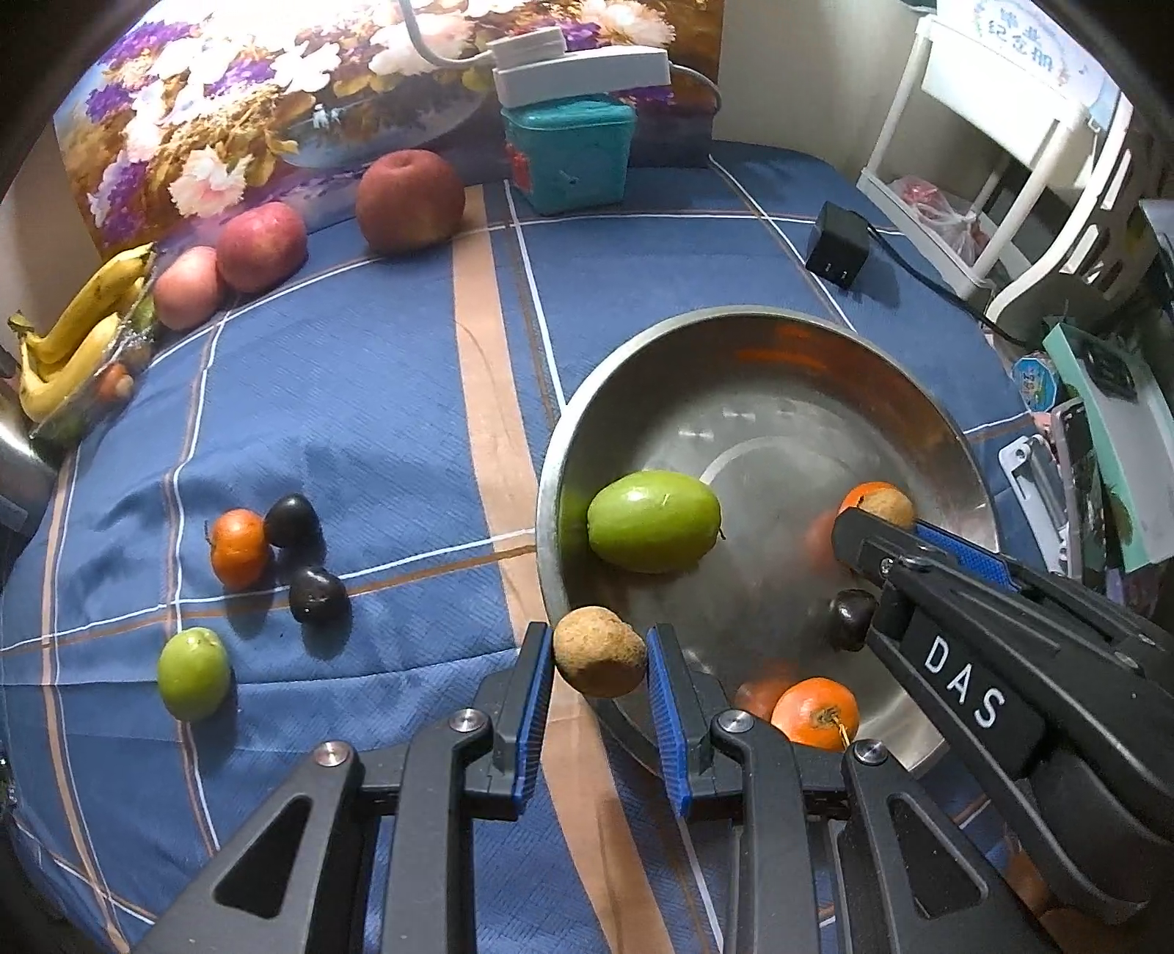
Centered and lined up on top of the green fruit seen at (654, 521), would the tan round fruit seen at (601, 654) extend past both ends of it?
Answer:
No.
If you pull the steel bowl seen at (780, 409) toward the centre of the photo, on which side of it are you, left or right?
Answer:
Left.
